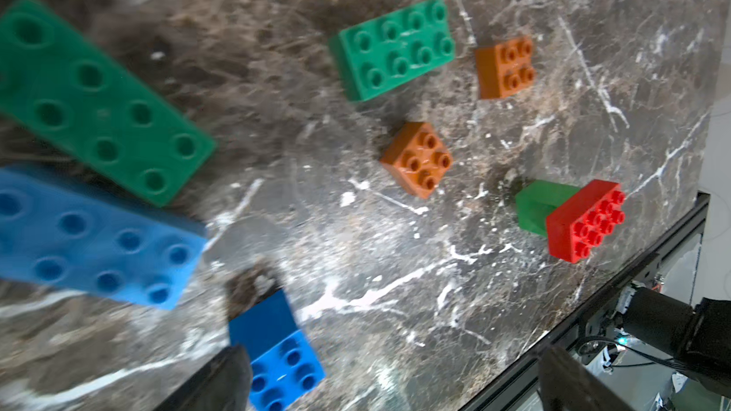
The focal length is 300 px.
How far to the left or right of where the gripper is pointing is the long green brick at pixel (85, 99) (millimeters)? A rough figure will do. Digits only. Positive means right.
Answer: -102
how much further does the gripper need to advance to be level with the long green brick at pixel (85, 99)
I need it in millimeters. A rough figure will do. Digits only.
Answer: 39
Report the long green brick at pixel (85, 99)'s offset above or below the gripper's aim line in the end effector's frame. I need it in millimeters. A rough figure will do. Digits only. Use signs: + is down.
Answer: -70
